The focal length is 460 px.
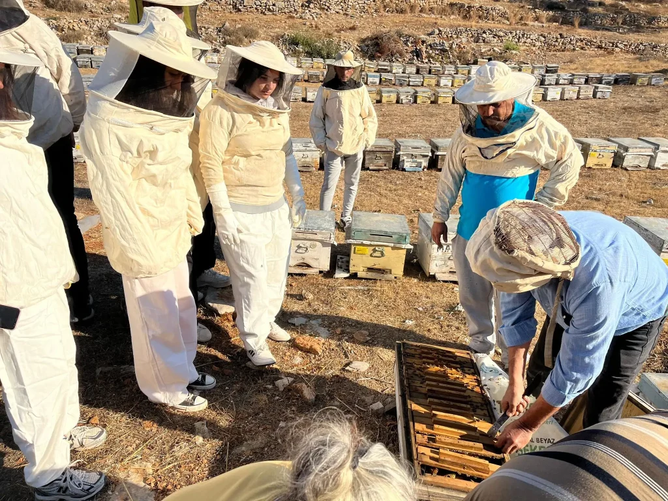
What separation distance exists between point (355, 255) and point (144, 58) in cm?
280

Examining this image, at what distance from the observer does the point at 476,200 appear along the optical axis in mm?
3002

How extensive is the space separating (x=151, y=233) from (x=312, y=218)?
7.55 ft

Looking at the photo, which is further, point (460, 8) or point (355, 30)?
point (460, 8)

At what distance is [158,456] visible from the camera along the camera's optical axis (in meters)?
2.58

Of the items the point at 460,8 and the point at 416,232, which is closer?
the point at 416,232

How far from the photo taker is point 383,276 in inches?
181

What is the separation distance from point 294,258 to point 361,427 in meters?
2.04

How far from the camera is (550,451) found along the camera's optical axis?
1.18 metres

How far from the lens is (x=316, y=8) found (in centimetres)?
2595

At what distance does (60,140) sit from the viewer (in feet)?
10.4

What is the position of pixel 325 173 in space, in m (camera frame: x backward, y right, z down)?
(-5.62, -0.10, -0.93)

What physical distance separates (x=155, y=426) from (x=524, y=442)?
2.07m

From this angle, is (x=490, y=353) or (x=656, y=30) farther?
(x=656, y=30)

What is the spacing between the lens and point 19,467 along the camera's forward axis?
2441 millimetres

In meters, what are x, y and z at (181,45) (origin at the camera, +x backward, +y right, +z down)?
(-2.22, -0.74, -0.99)

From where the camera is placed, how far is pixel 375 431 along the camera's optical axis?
113 inches

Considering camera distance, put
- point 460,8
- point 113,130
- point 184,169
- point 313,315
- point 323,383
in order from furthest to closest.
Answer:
1. point 460,8
2. point 313,315
3. point 323,383
4. point 184,169
5. point 113,130

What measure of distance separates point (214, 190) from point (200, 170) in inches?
8.0

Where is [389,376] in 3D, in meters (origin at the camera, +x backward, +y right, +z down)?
(-3.36, 0.40, 0.92)

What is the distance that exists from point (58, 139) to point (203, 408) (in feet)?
6.63

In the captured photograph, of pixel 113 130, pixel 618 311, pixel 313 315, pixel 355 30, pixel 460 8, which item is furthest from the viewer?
pixel 460 8

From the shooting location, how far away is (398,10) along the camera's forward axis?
27781mm
